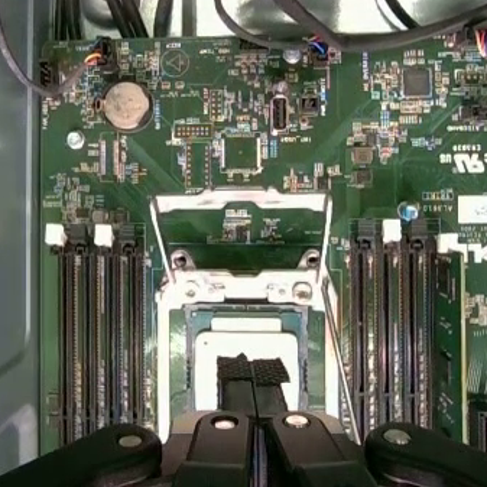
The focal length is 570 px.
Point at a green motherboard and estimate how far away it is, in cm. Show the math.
Location: (451, 165)
Opposite edges: (359, 54), (359, 432)
Size in the image = 432 - 54 = 378 px
Real size: about 15.7 cm
Depth = focal length * real size / size in the image = 570 * 15.7 / 378 = 23.7 cm
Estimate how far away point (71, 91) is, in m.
0.252
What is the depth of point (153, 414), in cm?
24.3
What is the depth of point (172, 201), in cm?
24.4
